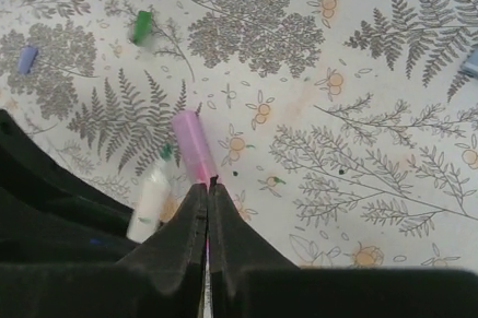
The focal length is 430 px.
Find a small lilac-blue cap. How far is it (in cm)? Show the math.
Location: (28, 53)
Opposite edges: (20, 73), (31, 46)
Apparent span = sqrt((31 - 20)^2 + (73 - 46)^2) = 29 px
True span: about 3.3 cm
Distance = focal length * true span / apparent span = 430 * 3.3 / 29 = 48.9 cm
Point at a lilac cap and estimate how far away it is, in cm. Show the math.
Location: (191, 140)
Opposite edges: (182, 111), (206, 183)
Apparent span = sqrt((206 - 182)^2 + (183 - 111)^2) = 76 px
True span: about 6.3 cm
Distance = focal length * true span / apparent span = 430 * 6.3 / 76 = 35.6 cm
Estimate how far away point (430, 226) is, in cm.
29.4
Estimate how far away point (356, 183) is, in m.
0.317
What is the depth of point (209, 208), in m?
0.117
